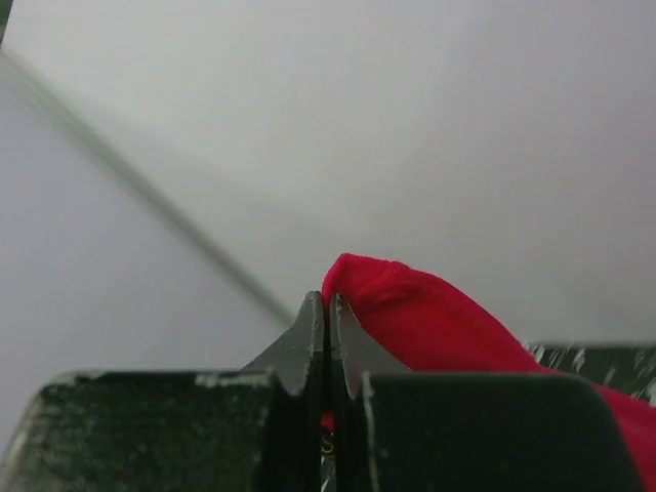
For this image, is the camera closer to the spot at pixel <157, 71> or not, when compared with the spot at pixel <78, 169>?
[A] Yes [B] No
[A]
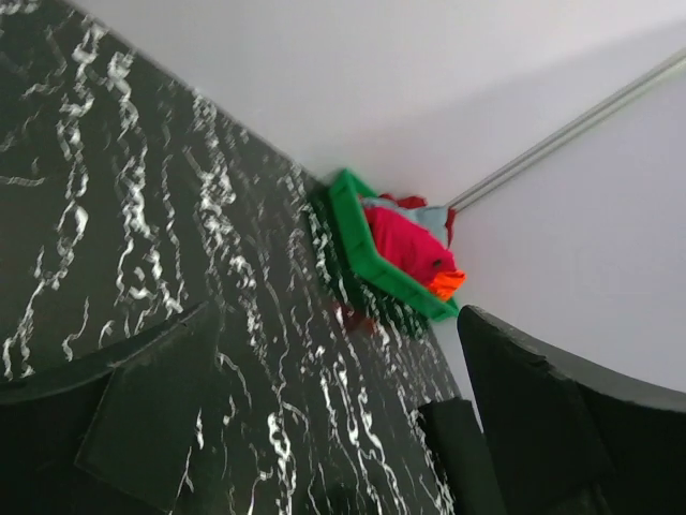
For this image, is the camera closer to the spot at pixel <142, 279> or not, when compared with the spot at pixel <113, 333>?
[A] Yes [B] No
[B]
